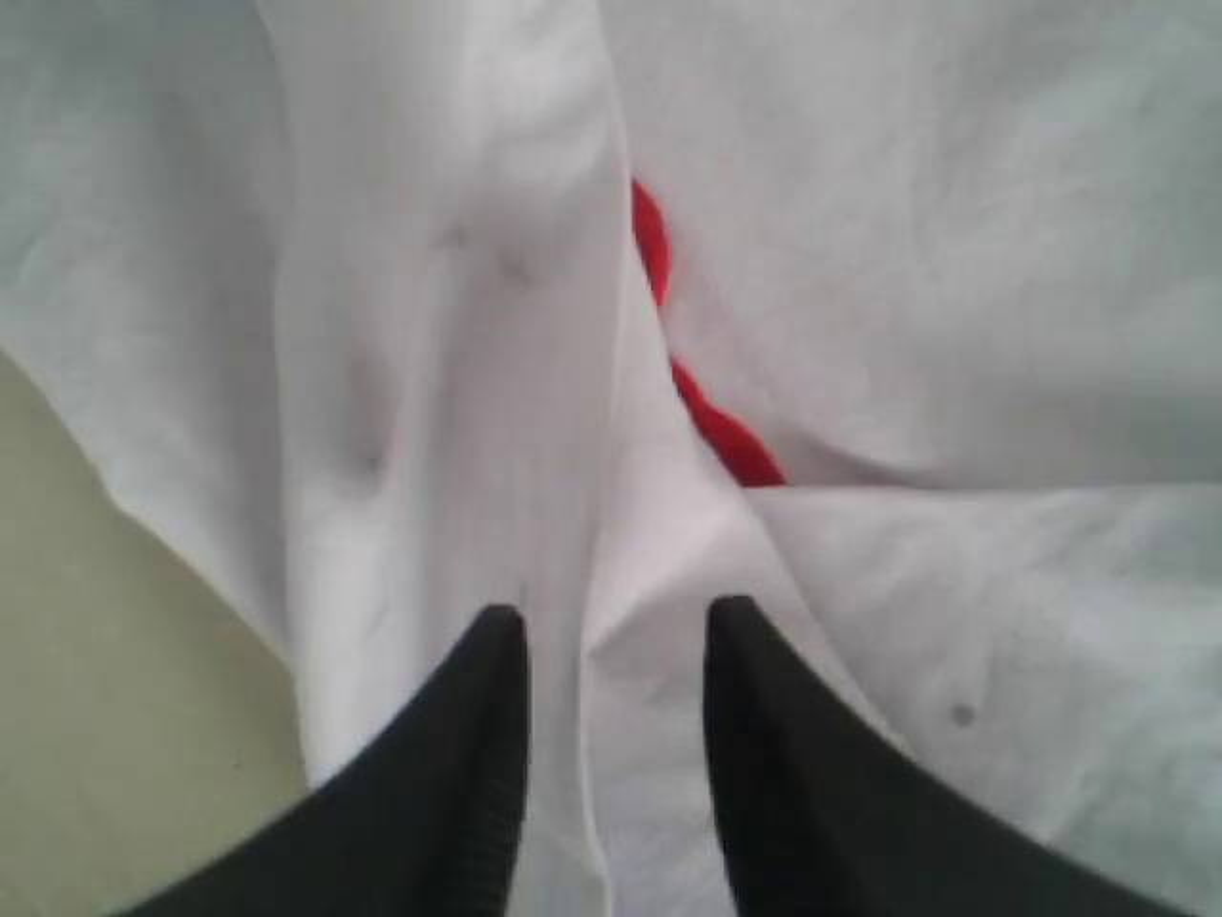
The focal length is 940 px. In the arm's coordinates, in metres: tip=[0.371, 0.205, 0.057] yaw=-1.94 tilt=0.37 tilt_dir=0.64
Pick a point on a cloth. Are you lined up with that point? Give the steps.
Cloth: pixel (325, 291)
Where the gripper would land: (679, 568)
Error right in the picture ≈ -0.066 m
Error up in the picture ≈ 0.045 m
Picture right, in the arm's axes = (cos(yaw), sin(yaw)) = (cos(-1.94), sin(-1.94)) = (-0.361, -0.933)
Picture up, in the arm's axes = (-sin(yaw), cos(yaw)) = (0.933, -0.361)
Move = error right × picture right + error up × picture up = -0.066 × (-0.361, -0.933) + 0.045 × (0.933, -0.361) = (0.066, 0.045) m
Target = tip + move = (0.371, 0.205) + (0.066, 0.045) = (0.437, 0.250) m
Length of the move = √(0.066² + 0.045²) = 0.080 m
Lined up (within 0.02 m)? 0.080 ≥ 0.02, so no
